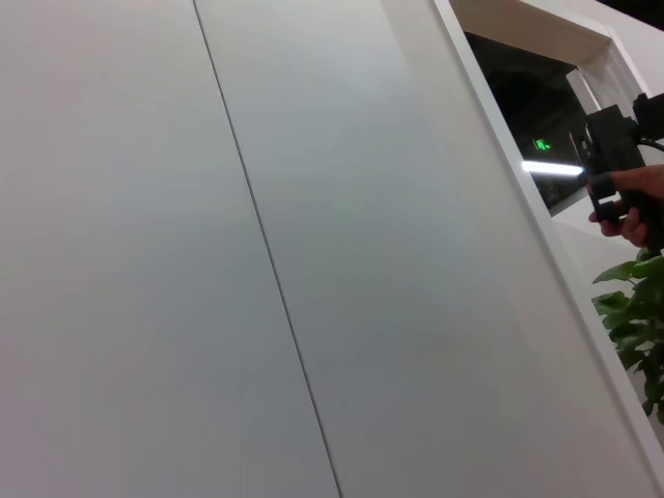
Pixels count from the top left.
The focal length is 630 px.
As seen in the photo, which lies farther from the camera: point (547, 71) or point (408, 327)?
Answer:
point (547, 71)
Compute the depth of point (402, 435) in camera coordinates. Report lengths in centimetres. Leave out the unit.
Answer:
80.9
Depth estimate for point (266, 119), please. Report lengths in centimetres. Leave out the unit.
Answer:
87.6
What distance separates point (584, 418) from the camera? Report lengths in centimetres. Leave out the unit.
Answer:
108.0
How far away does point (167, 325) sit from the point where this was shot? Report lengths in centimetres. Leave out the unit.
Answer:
66.5
